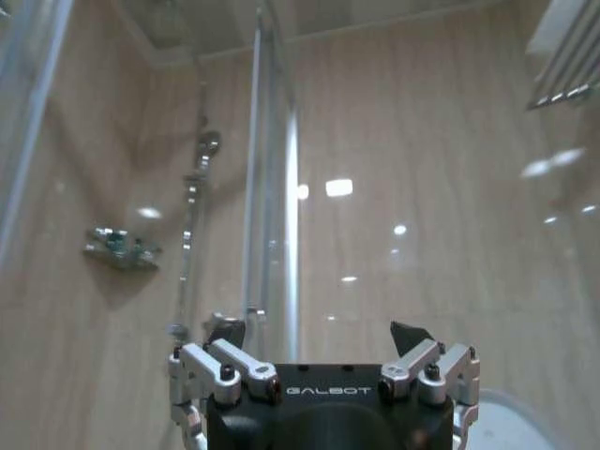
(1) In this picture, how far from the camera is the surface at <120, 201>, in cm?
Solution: Roughly 147.7cm.
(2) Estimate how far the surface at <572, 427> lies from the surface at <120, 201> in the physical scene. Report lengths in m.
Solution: 1.947m
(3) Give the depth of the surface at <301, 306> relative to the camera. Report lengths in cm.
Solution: Around 127.1cm.
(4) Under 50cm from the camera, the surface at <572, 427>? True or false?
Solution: false
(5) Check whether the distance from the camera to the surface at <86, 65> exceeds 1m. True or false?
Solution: true
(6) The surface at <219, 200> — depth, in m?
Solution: Roughly 1.464m.
